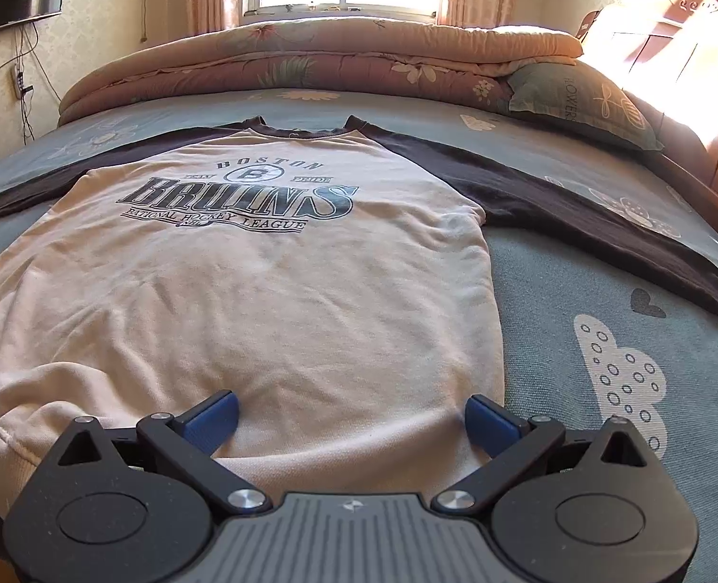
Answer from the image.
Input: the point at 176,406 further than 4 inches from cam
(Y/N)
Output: Y
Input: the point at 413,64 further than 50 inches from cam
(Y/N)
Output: N
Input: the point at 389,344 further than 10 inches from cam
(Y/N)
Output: N
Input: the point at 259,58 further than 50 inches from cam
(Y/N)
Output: N
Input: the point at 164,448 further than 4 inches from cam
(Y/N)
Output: N
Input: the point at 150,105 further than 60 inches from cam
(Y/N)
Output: N
